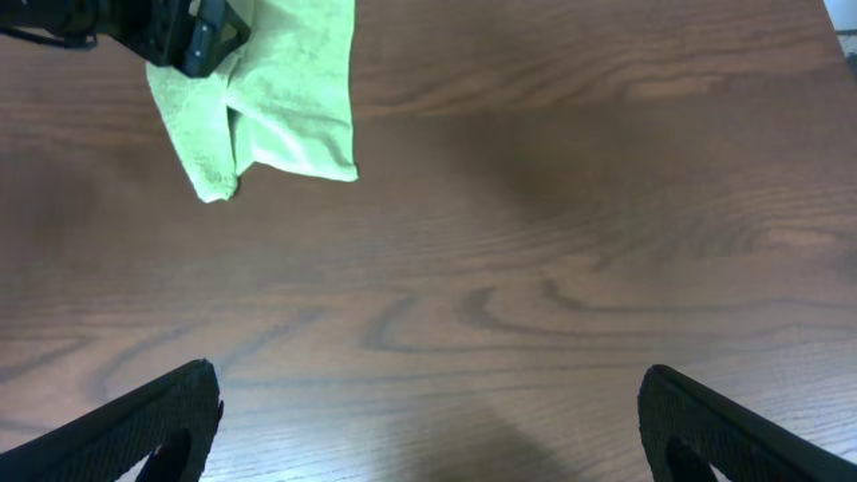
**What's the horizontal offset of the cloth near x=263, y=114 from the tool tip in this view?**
left: 0.155 m

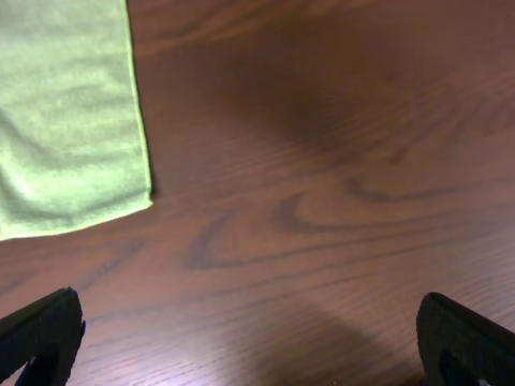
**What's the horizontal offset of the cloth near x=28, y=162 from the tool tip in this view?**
left: 0.209 m

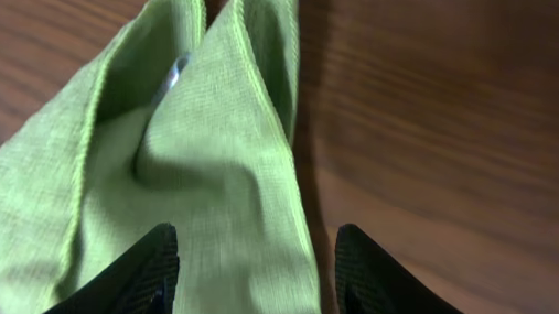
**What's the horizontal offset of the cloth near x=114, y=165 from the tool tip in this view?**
left: 0.065 m

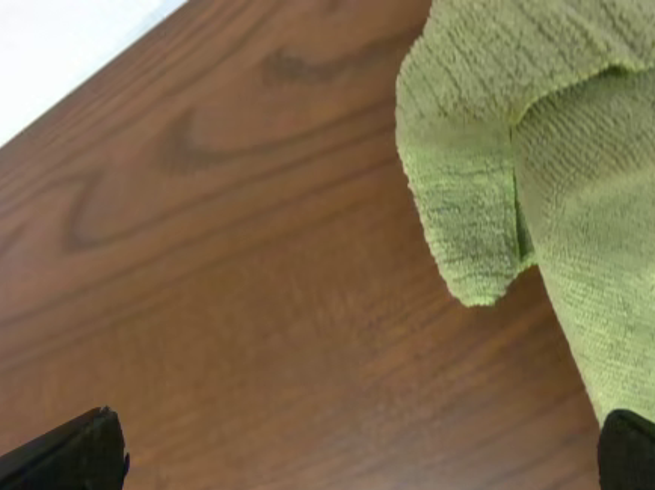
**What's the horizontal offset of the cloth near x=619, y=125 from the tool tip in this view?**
right: 0.077 m

